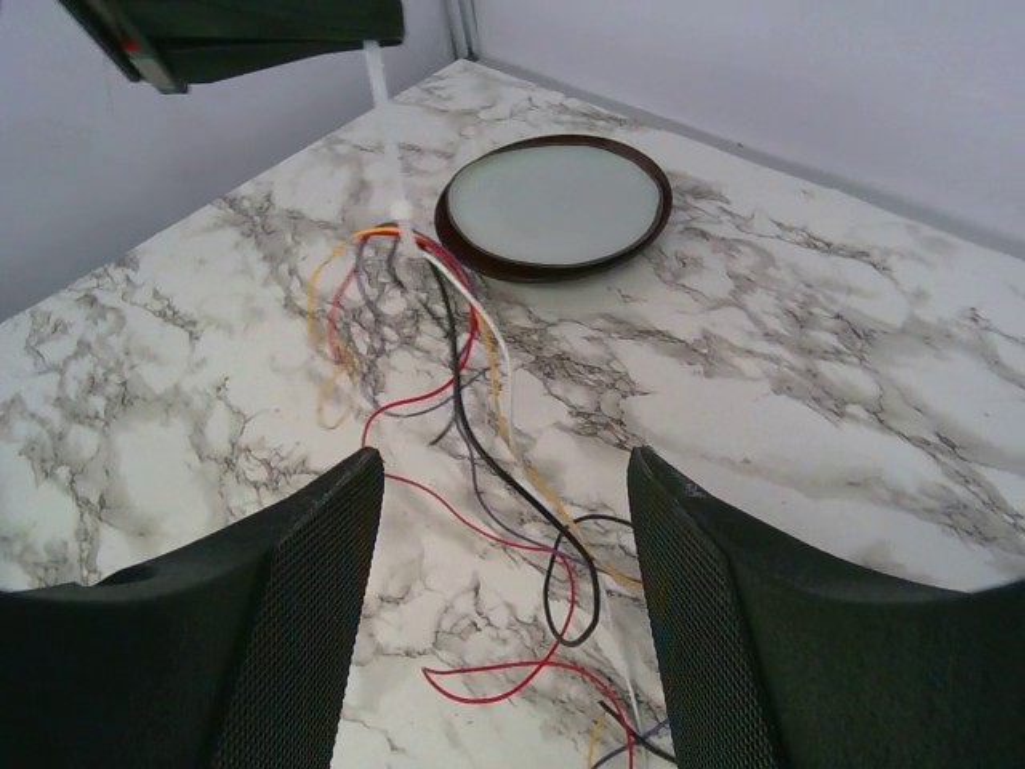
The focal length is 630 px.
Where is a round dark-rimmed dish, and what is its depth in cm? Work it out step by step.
Location: (514, 268)
Endpoints: (436, 208), (670, 208)
Size in the image = 670 − 436 = 234 px
Actual size ≈ 20.2 cm
Depth = focal length × actual size / size in the image = 630 × 20.2 / 234 = 54.4 cm
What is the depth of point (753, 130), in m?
0.61
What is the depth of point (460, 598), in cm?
36.6
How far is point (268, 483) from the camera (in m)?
0.43
